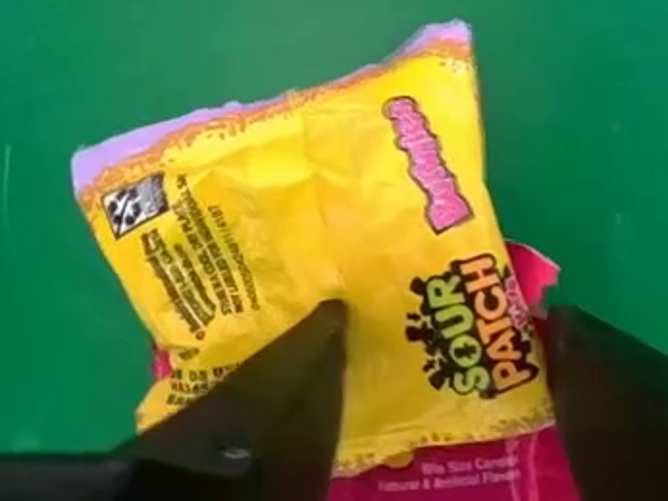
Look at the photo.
I need the actual distance from pixel (488, 484) to pixel (486, 367), not the on-screen one. (Unit: inches) Tell me briefly.
=> Roughly 1 inch.
I need the actual distance from the yellow packet located at (305, 239) to pixel (634, 407), not the on-screen one. (Unit: inches) Tell me briefly.
=> Roughly 2 inches.
I need the actual distance from pixel (447, 480) to pixel (74, 361), not the on-screen one. (Unit: inches) Tell me briefly.
=> Roughly 3 inches.
Pixel (189, 482) or pixel (486, 367): which one is farther away from the camera? Tell me briefly.
=> Pixel (486, 367) is deeper.
depth check: pixel (74, 361) beyond pixel (374, 380)? Answer yes or no.
=> Yes.
Please verify whether the lens is less than 10 inches from the yellow packet located at (305, 239). Answer yes or no.
=> Yes.
Which is the more faraway one, pixel (634, 407) or pixel (488, 484)? Tell me briefly.
=> Pixel (488, 484) is the farther one.
